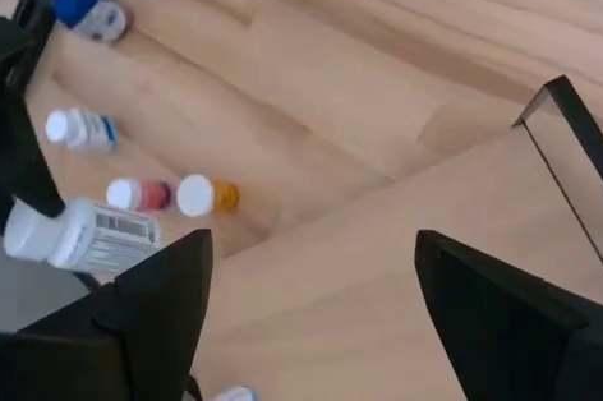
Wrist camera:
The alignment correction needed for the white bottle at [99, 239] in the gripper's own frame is 13.3 centimeters to the left and 8.4 centimeters down.
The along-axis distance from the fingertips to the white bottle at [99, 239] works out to 15.0 centimeters.
